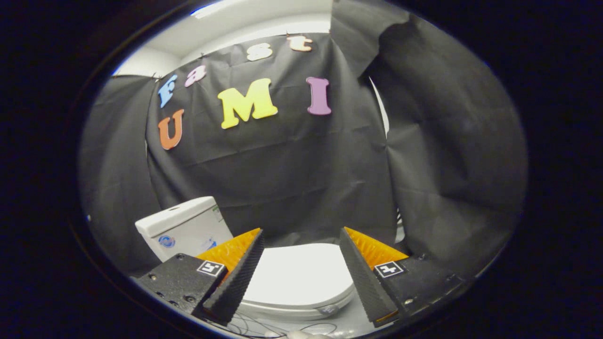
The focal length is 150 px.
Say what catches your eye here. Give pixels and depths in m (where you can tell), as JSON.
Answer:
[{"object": "white cistern", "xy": [186, 229], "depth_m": 0.330}, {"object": "seat", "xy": [301, 311]}]

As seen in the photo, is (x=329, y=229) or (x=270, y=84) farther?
(x=329, y=229)

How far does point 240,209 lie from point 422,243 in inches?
47.36

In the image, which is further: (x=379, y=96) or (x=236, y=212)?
(x=236, y=212)

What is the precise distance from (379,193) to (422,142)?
525mm

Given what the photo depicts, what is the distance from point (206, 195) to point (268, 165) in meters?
0.57

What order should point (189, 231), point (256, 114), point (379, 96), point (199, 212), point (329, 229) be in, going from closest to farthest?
point (189, 231) < point (199, 212) < point (379, 96) < point (256, 114) < point (329, 229)

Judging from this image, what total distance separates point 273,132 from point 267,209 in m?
0.62

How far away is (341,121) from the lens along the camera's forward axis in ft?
3.03

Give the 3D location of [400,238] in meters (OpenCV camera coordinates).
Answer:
(0.685, 0.555, 0.838)

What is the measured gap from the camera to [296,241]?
3.602 feet

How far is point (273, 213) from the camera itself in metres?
1.05

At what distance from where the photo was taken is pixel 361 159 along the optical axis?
0.93 m

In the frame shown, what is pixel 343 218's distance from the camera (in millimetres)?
1032

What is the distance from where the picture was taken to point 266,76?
31.40 inches

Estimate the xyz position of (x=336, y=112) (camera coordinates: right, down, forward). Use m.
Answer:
(0.201, -0.440, 0.911)

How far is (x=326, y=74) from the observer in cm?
82.7

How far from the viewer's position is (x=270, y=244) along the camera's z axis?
1085mm
